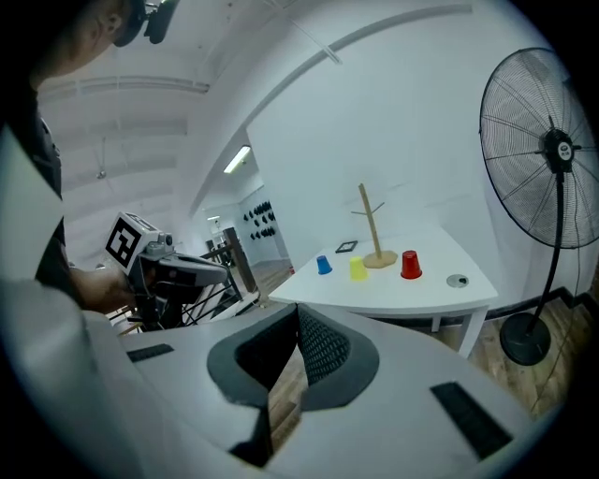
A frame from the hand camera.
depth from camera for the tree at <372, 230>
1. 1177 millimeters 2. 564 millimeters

2

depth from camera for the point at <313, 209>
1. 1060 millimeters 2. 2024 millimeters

1

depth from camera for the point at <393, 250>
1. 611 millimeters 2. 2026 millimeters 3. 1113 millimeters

1

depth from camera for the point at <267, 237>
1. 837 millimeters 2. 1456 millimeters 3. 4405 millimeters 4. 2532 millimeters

3

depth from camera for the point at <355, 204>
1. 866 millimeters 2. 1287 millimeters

1

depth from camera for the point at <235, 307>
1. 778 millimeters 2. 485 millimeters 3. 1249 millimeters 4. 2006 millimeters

4

